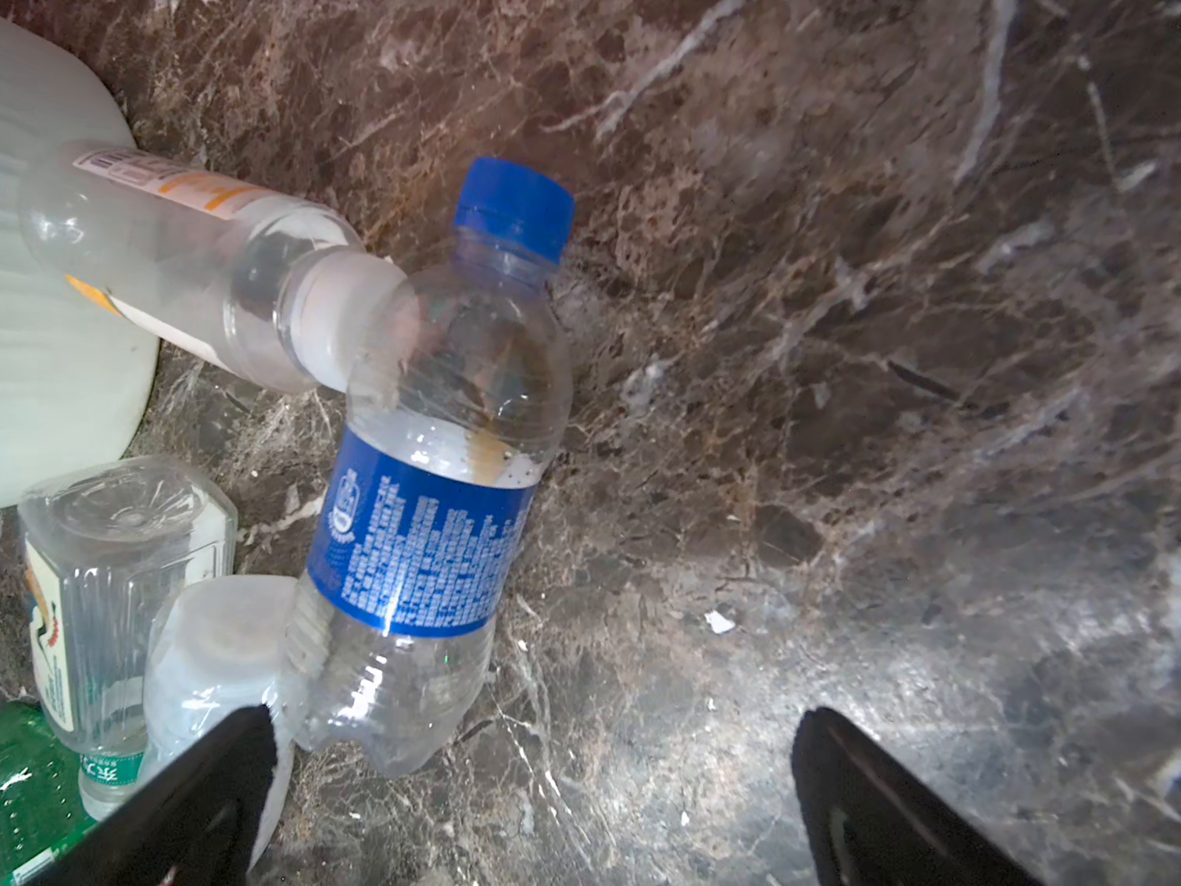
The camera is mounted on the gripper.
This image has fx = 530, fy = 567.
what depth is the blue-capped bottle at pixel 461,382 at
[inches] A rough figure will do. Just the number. 5
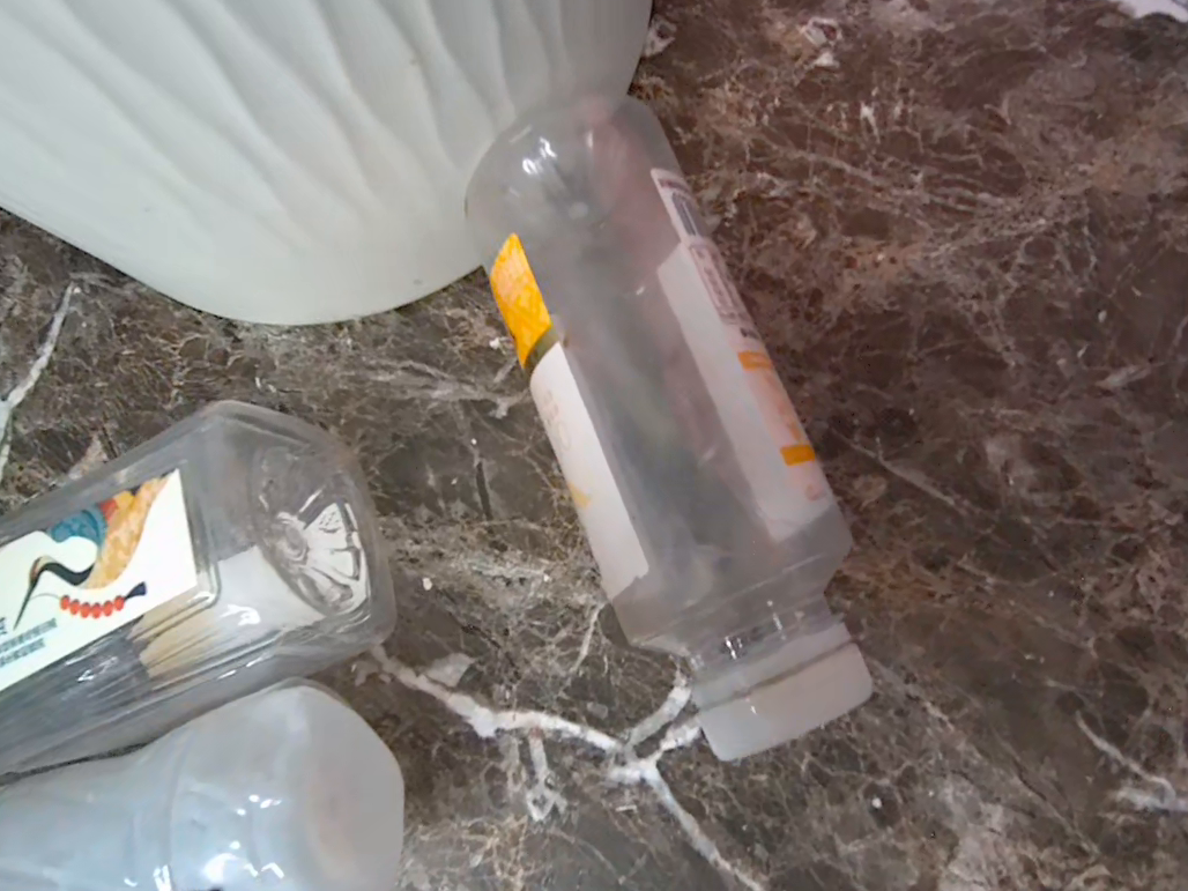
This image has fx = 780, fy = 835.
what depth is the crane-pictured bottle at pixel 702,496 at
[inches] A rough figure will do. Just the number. 6
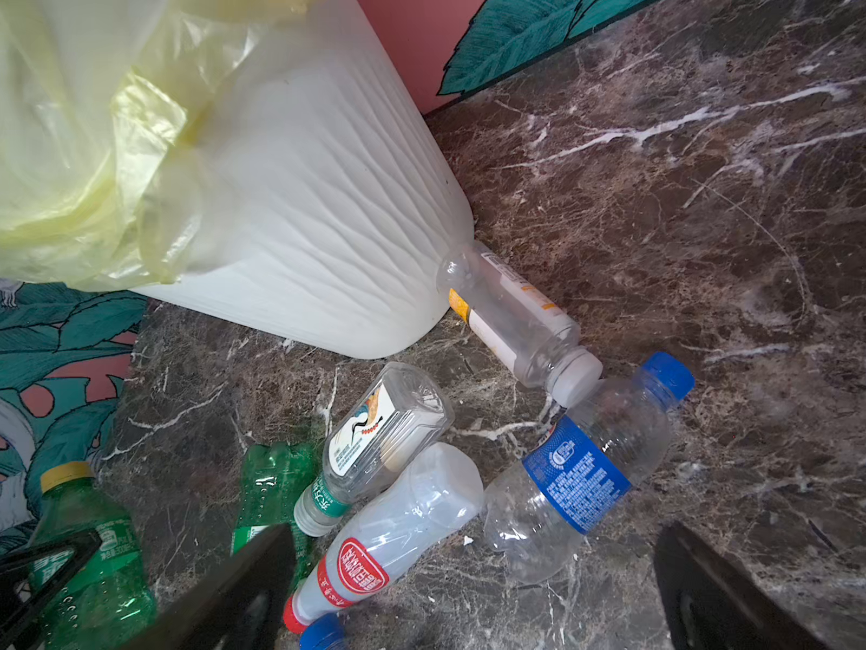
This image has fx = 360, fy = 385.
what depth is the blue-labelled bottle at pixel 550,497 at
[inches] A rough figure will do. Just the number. 8
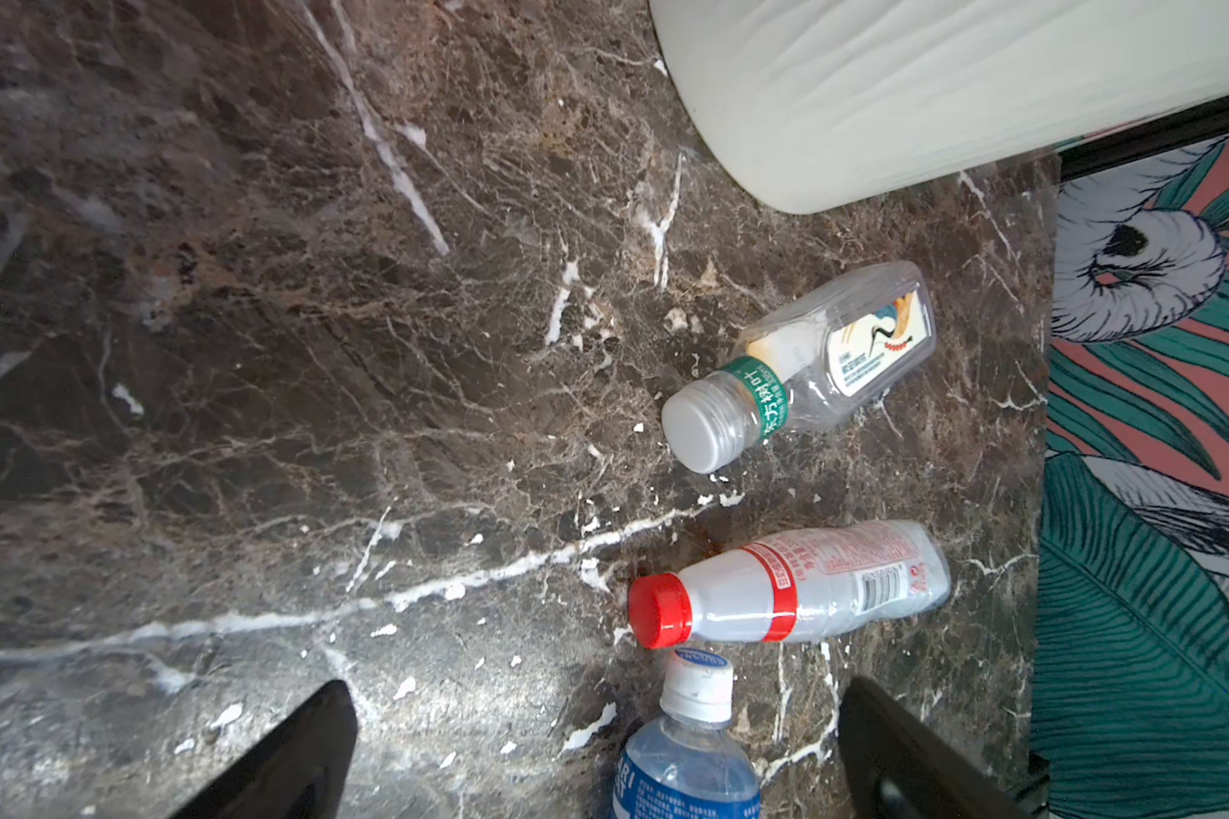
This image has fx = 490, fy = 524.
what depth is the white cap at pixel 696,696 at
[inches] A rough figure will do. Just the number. 8
